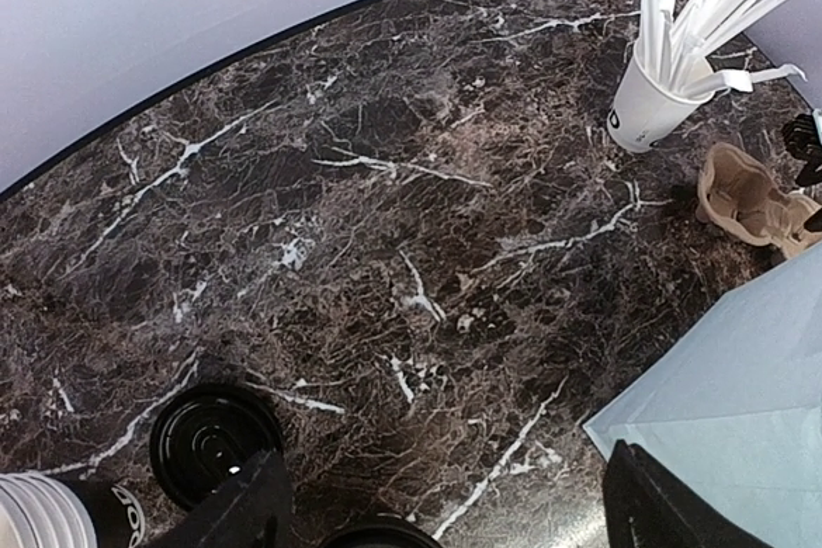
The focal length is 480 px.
### Work out how much the end effector should move sideways and vertically to point at the cup at x=648, y=111. In cm, please.
Right: 19.2 centimetres, then up: 1.4 centimetres.

### side-to-side offset of the black lid at x=211, y=427 from fingertips
In cm, please.
Left: 15.0 centimetres.

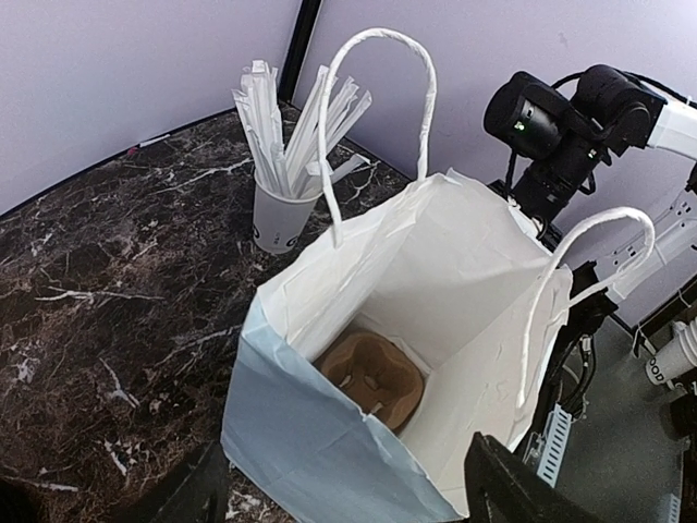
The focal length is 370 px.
### side-to-side offset of the brown pulp cup carrier at x=371, y=371 from fingertips
In cm, please.
Right: 3.3 centimetres.

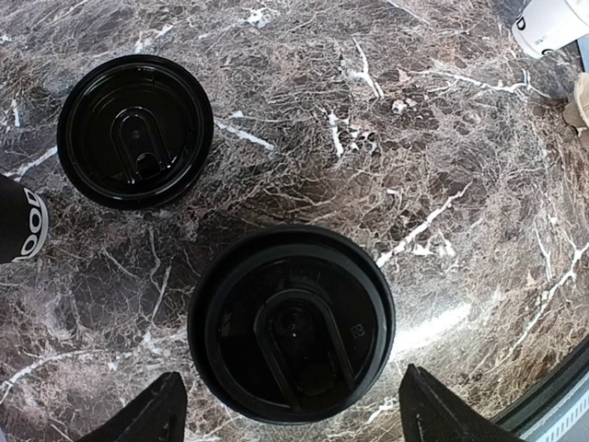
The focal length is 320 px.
### side-to-side offset of the cup at x=23, y=211 from fingertips
In cm, please.
Left: 20.2 centimetres.

